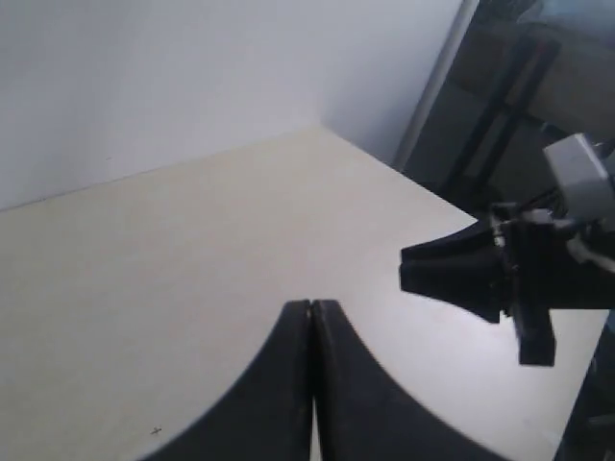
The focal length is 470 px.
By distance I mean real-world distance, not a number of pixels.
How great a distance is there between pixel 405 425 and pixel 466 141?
292.1cm

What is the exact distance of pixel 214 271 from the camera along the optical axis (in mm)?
645

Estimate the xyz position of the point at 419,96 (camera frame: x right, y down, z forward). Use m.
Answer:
(0.362, -0.358, 1.509)

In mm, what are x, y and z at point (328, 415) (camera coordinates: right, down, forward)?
(3, 32, 73)

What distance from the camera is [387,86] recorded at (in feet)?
4.280

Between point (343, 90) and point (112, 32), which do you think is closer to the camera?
point (112, 32)

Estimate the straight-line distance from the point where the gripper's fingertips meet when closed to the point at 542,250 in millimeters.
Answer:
247

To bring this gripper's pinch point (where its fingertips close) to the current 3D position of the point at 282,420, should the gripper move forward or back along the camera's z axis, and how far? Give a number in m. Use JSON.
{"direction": "back", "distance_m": 0.052}

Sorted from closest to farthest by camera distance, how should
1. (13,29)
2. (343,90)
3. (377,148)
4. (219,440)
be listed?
(219,440) → (13,29) → (343,90) → (377,148)

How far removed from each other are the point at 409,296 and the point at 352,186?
29.2cm

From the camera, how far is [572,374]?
666 mm

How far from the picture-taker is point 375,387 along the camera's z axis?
0.077 metres

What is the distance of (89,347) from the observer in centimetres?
50.8

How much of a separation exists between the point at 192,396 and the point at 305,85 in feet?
2.270

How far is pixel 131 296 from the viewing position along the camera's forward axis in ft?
1.891

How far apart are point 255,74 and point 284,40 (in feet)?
0.278

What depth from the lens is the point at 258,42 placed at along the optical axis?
0.821 meters

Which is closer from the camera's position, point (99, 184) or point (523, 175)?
point (99, 184)

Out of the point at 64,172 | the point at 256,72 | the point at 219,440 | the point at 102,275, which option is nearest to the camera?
the point at 219,440

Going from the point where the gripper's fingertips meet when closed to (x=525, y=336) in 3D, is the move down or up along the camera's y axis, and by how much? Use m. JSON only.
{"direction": "down", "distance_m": 0.052}

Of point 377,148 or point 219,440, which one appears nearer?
point 219,440

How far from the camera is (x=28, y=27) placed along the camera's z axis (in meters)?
0.533

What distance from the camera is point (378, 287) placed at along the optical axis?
0.706 meters

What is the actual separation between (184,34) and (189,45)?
21 mm

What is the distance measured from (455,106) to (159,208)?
9.800 feet

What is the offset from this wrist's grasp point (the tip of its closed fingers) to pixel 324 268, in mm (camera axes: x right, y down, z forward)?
(26, 58, 591)

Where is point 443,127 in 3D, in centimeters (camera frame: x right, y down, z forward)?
(89.8, -53.3, 309.3)
